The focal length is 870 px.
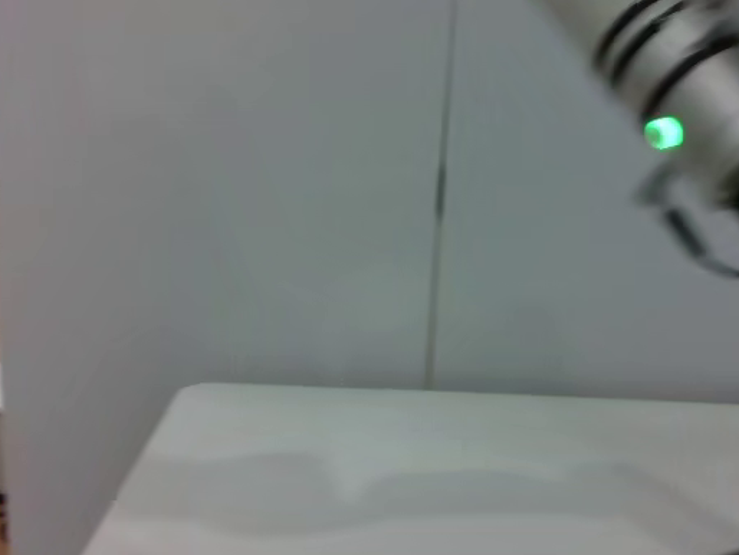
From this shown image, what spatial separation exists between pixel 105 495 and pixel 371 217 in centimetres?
36.2

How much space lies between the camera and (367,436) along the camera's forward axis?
0.68 metres

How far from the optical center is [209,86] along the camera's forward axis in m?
0.74

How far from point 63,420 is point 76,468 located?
0.05 meters

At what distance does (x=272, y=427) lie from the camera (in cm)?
67.8

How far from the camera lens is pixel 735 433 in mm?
737

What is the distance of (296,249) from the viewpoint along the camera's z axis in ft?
2.53

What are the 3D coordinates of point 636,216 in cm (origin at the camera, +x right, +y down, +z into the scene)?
(23.8, -5.5, 77.4)

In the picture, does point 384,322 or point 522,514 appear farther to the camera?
point 384,322

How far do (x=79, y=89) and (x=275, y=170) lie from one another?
17.1 cm

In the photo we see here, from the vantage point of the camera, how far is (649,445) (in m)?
0.70

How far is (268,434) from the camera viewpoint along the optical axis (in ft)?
2.18

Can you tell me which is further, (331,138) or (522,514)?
(331,138)

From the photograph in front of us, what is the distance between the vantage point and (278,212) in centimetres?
76.3

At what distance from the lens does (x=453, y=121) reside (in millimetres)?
749

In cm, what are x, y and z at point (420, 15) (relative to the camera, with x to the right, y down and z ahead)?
(4.3, -21.8, 73.1)

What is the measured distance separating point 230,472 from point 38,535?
1.120 ft

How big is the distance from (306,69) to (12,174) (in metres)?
0.26

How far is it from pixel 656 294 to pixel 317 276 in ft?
1.02

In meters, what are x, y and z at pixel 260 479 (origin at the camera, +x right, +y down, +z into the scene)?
(-0.073, 0.136, 0.587)
